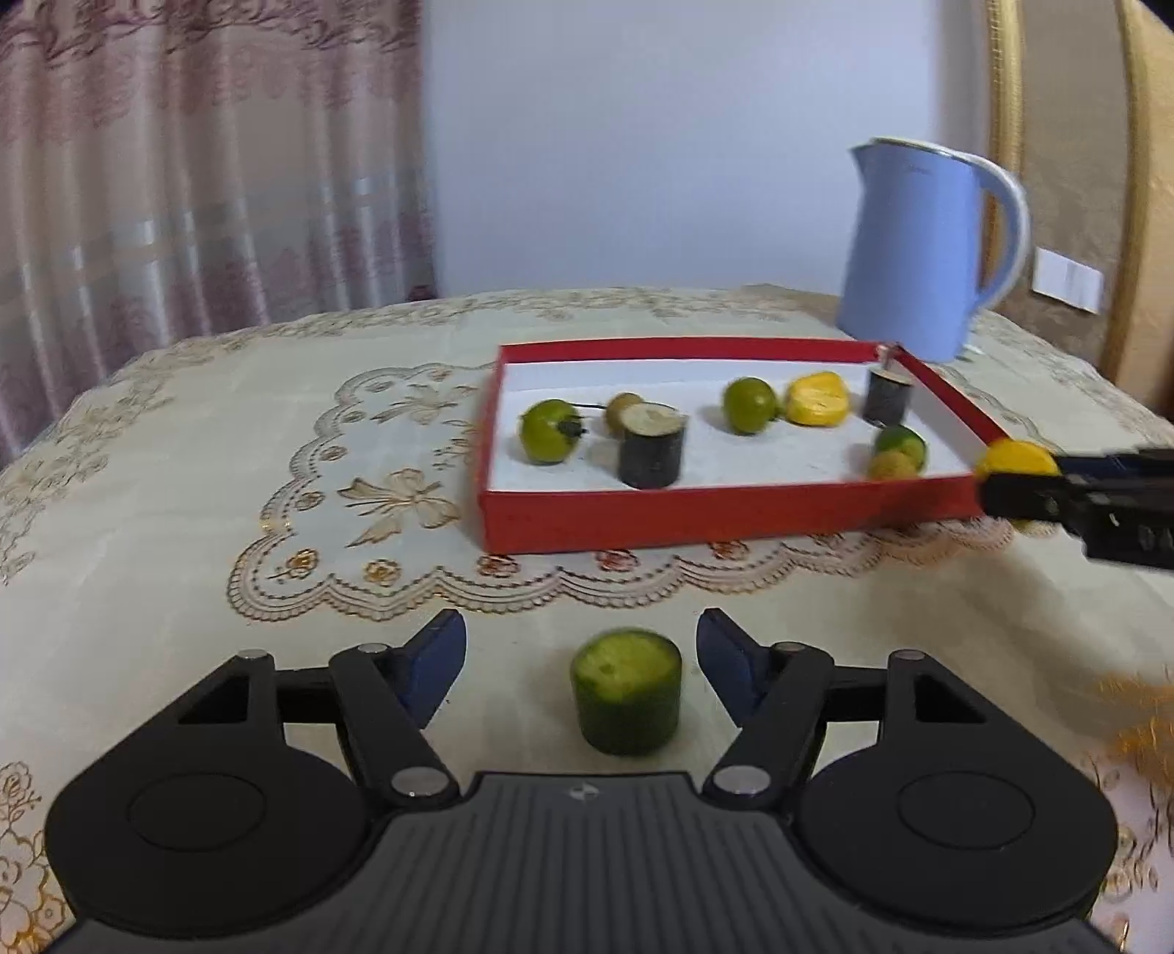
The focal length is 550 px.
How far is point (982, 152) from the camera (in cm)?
67.1
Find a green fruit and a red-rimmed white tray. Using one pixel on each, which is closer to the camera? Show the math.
Green fruit: at (748, 402), depth ≈ 31.5 cm
Red-rimmed white tray: at (789, 492), depth ≈ 23.0 cm
Depths: 23.0 < 31.5
Closer to the camera: red-rimmed white tray
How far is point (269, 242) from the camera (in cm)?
80.9
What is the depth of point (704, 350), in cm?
38.8
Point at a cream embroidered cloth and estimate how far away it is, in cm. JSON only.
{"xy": [271, 488], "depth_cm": 28.7}
